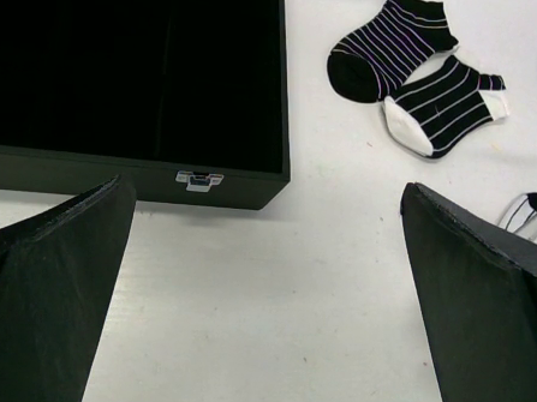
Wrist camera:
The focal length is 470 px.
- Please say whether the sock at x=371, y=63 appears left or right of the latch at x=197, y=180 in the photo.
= right
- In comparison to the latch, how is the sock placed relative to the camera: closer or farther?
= farther
